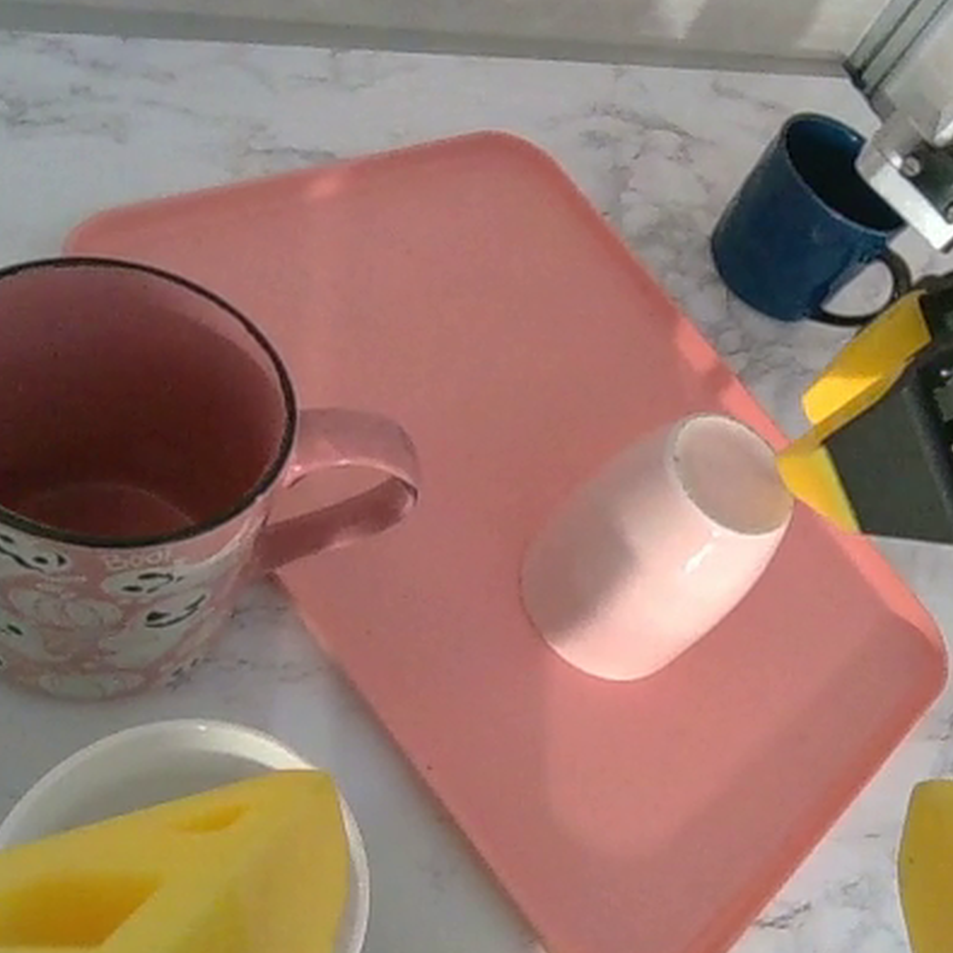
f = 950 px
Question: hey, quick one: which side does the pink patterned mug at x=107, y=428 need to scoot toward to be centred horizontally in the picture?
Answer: right

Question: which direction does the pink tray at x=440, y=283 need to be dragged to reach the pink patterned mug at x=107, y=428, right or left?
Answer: left

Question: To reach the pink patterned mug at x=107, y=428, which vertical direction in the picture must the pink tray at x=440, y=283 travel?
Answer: down

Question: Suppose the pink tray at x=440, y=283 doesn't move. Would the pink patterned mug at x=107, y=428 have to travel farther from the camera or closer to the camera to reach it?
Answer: farther

